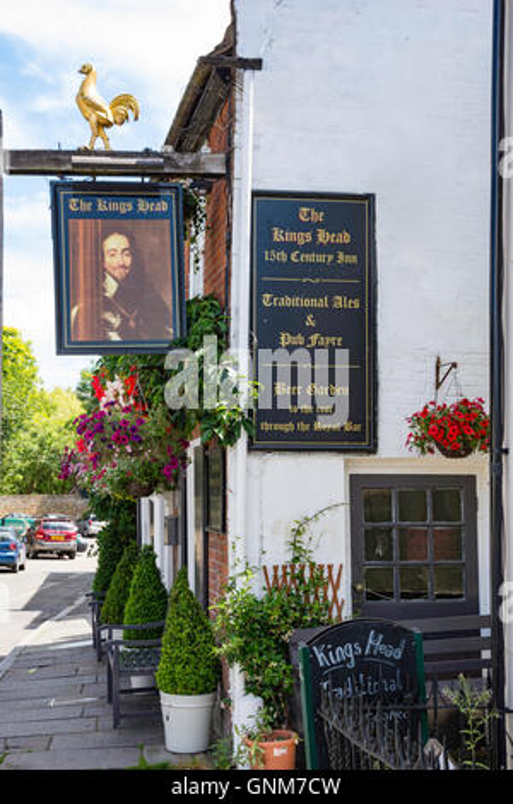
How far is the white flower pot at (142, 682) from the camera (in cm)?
996.1
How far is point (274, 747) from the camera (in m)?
6.32
